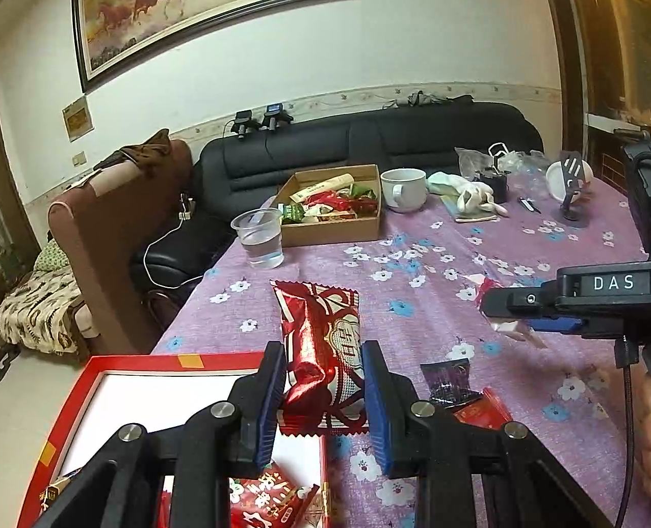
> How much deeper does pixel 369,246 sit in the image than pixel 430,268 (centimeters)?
~8.4 cm
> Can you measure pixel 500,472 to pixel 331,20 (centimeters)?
~183.7 cm
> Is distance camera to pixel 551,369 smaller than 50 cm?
Yes
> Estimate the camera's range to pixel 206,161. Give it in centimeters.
~150.7 cm
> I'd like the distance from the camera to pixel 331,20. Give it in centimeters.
~130.4 cm
